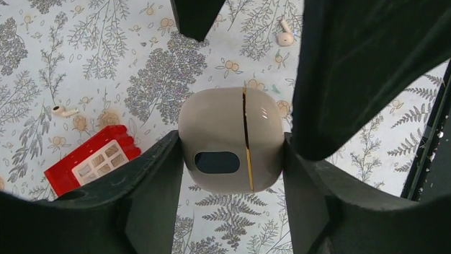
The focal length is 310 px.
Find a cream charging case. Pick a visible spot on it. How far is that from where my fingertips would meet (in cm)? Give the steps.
Where the fingertips would meet: pixel (232, 139), depth ≈ 14.9 cm
Cream charging case: pixel (230, 121), depth ≈ 12.1 cm
Ahead = object depth - fingertip depth = 12.1 - 14.9 = -2.8 cm
Right of the fingertips ≈ -0.1 cm
Down from the fingertips ≈ -1.0 cm
Distance = √(ahead² + right² + down²) = √((-2.8)² + (-0.1)² + (-1.0)²) = 3.0 cm
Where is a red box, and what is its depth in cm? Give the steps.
Pixel: (86, 164)
Opposite edges: (50, 182), (131, 136)
Apparent size = √((131 - 50)² + (182 - 136)²) = 93 px
Real size ≈ 10.3 cm
Depth = focal length × real size / apparent size = 310 × 10.3 / 93 = 34.3 cm
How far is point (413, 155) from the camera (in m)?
0.340
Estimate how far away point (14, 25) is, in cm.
40.4
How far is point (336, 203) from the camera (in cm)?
6.8
